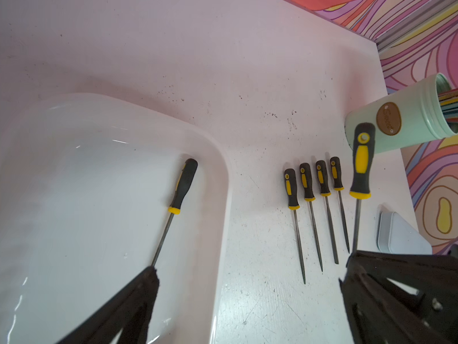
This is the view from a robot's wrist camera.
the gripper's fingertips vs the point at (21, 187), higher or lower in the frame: Lower.
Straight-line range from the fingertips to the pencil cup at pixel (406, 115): 15.2 inches.
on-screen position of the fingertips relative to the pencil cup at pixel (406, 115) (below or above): Below.
